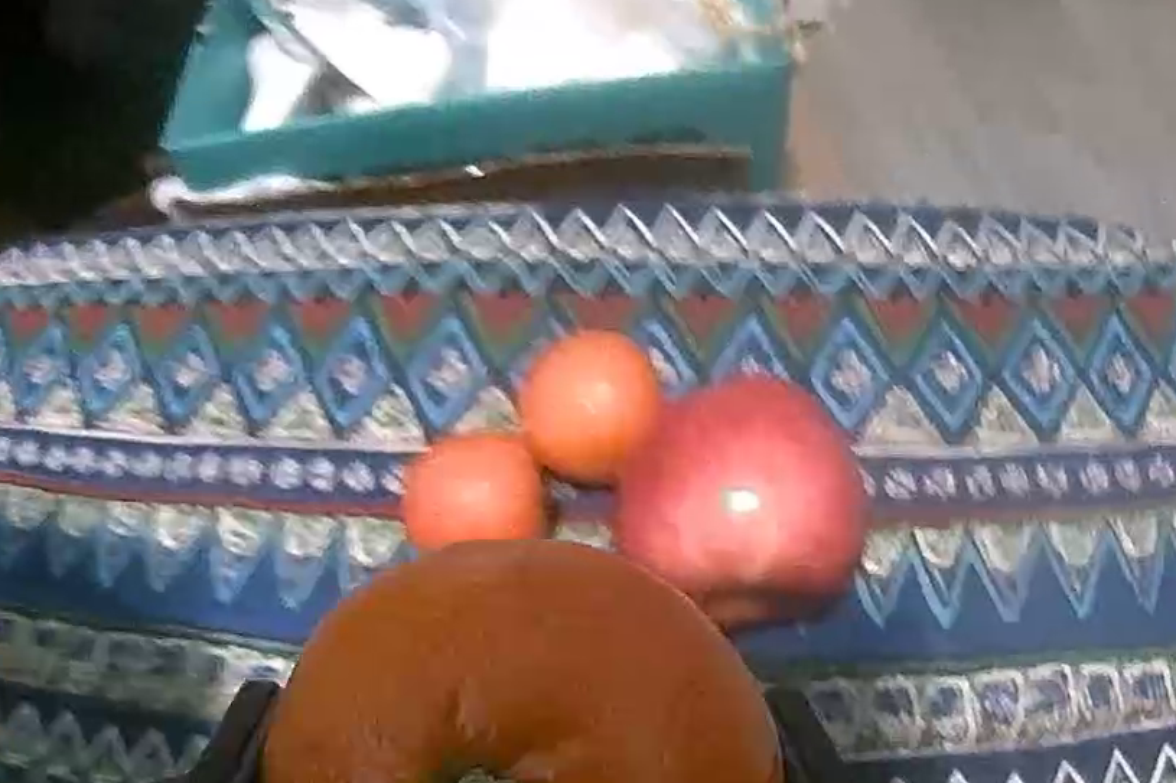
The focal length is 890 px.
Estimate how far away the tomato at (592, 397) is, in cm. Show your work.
True span ≈ 4.7 cm
Edge pixels: (541, 463), (635, 343)
Span in pixels = sqrt((635 - 541)^2 + (463 - 343)^2) = 152 px
Depth = focal length * true span / span in pixels = 890 * 4.7 / 152 = 27.5 cm
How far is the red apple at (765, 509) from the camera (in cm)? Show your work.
True span ≈ 6.4 cm
Edge pixels: (656, 430), (852, 572)
Span in pixels = sqrt((852 - 656)^2 + (572 - 430)^2) = 242 px
Depth = focal length * true span / span in pixels = 890 * 6.4 / 242 = 23.5 cm
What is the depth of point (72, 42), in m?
0.57
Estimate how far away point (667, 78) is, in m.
0.42
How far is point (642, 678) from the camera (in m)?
0.08
